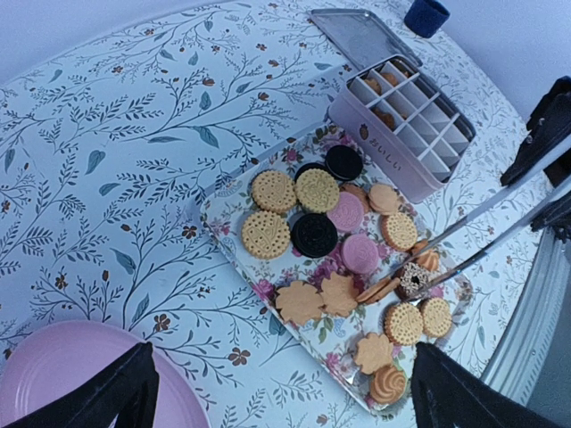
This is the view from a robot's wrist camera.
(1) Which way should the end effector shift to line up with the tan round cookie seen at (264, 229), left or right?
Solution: left
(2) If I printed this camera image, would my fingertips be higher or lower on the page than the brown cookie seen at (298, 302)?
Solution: lower
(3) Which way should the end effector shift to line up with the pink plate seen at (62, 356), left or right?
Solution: left
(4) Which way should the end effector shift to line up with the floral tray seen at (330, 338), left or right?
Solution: right
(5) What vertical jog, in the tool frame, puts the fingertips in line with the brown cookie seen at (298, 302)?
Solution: 104 mm down
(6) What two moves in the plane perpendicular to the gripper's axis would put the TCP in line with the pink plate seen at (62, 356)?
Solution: 191 mm to the left, 111 mm down
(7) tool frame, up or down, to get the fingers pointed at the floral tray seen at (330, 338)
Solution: down
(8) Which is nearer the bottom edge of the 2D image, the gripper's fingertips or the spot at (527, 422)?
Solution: the spot at (527, 422)
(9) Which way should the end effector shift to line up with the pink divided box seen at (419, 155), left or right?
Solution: right
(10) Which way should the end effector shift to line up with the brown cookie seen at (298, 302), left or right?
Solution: right
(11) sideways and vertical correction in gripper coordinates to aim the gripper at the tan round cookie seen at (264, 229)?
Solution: 19 mm to the left, 54 mm down
